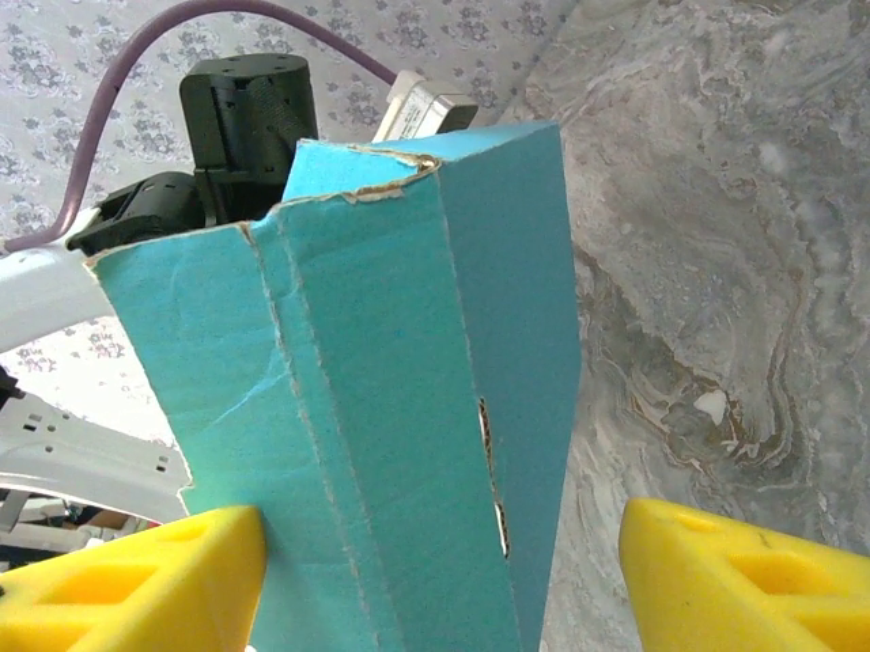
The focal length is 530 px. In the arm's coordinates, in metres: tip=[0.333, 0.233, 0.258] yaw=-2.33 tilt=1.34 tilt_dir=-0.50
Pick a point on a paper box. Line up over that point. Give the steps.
Paper box: at (324, 342)
Going straight down, the gripper lands at: (442, 527)
Offset right in the image: about 0.019 m (measured parallel to the ground, though from here the point appears left of the landing spot)
Offset up in the image: about 0.008 m
Image right, in the arm's axes = (cos(yaw), sin(yaw)) = (cos(-2.33), sin(-2.33)) = (-0.688, -0.725)
Image up, in the arm's axes = (-sin(yaw), cos(yaw)) = (0.725, -0.688)
Move = offset right * image right + offset up * image up = 0.019 * (-0.688, -0.725) + 0.008 * (0.725, -0.688) = (-0.007, -0.019) m
Target = tip + move = (0.333, 0.233) + (-0.007, -0.019) = (0.326, 0.214) m
Length of the move = sqrt((-0.007)^2 + (-0.019)^2) = 0.02025 m
Lined up already (within 0.02 m)? 0.02025 >= 0.02, so no
